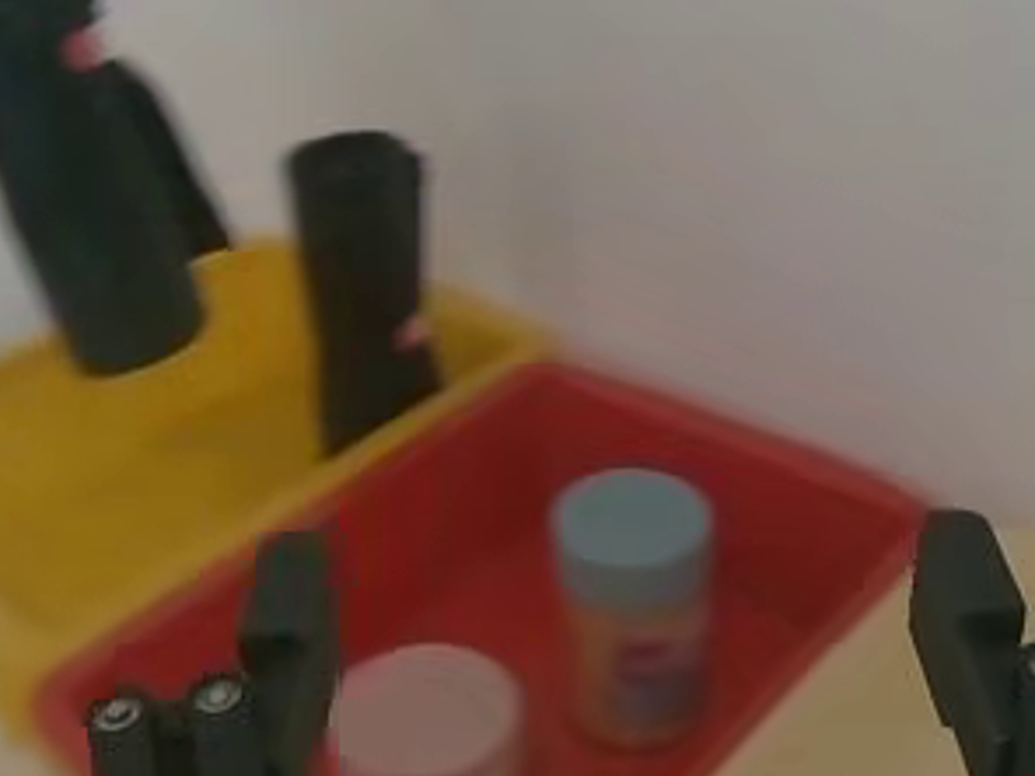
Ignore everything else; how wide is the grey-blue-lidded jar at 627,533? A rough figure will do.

4cm

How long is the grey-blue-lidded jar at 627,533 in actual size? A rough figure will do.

9cm

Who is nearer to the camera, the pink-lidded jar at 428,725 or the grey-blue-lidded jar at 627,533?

the pink-lidded jar

